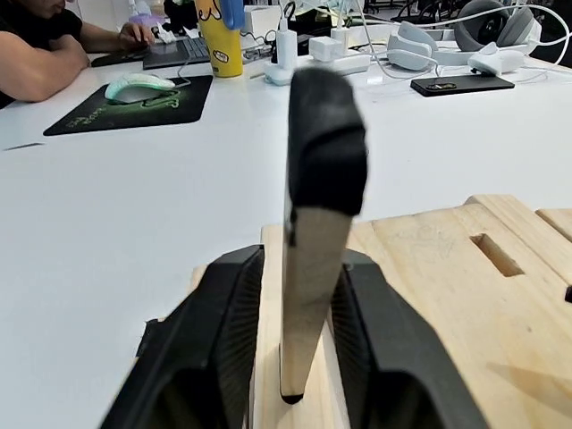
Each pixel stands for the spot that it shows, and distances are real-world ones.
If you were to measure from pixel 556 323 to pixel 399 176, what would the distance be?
184 mm

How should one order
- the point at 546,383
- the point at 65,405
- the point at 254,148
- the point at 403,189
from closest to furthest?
the point at 546,383 → the point at 65,405 → the point at 403,189 → the point at 254,148

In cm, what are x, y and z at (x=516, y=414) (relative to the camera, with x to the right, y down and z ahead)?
(9.2, 7.4, 11.0)

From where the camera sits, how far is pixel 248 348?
0.077 meters

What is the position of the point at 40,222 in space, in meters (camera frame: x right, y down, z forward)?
(-0.237, -0.012, 0.255)

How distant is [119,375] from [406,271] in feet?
0.576

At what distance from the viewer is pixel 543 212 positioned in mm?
201

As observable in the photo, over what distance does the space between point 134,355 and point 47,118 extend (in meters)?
0.542

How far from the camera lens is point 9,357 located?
6.29 inches

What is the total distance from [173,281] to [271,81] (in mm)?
518

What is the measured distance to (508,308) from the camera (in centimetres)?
14.5

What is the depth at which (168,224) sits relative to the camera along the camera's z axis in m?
0.245

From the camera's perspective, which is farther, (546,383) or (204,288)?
(546,383)

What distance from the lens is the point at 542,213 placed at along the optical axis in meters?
0.200

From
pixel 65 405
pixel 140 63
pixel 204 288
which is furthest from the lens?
pixel 140 63

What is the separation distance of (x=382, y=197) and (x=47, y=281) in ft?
0.937

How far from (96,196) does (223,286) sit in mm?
287

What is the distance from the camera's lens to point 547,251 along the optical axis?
17.2cm

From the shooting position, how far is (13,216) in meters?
0.262

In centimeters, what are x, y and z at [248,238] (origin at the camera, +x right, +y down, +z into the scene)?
(-3.7, 0.3, 22.7)

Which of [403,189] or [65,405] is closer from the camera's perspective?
[65,405]

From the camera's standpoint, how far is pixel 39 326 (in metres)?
0.175
